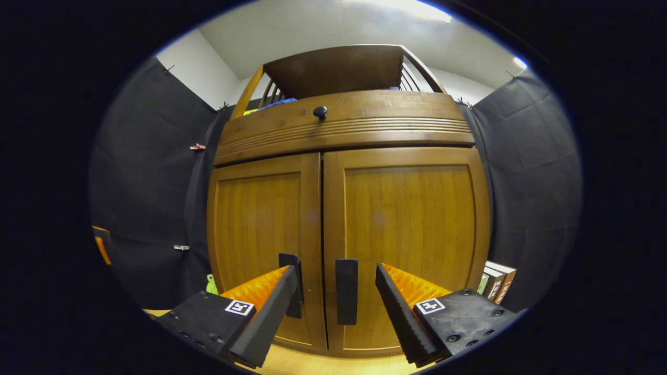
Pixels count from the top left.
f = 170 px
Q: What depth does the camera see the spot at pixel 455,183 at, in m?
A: In this image, the depth of the spot at pixel 455,183 is roughly 0.209 m.
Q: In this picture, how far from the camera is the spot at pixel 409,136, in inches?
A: In this image, the depth of the spot at pixel 409,136 is roughly 9.4 in.
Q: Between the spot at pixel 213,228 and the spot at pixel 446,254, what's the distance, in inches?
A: The estimated distance from the spot at pixel 446,254 to the spot at pixel 213,228 is 17.0 in.
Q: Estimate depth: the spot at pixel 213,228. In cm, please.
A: The depth of the spot at pixel 213,228 is 27.6 cm.
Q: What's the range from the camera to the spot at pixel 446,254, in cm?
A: The spot at pixel 446,254 appears at a camera distance of 19.2 cm.
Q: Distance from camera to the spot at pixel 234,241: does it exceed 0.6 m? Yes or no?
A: No
